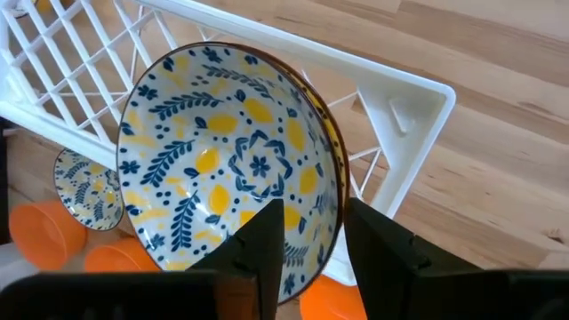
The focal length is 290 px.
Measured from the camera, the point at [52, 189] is 49.1 cm away.
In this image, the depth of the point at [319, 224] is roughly 13.2 cm.
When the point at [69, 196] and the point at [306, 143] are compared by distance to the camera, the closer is the point at [306, 143].
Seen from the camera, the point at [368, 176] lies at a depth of 32.7 cm.
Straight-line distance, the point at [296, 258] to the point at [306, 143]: 5.6 cm.
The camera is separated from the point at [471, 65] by 27.2 cm.
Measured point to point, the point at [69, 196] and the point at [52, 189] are 12.1 cm apart.
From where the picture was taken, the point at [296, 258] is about 13.5 cm away.
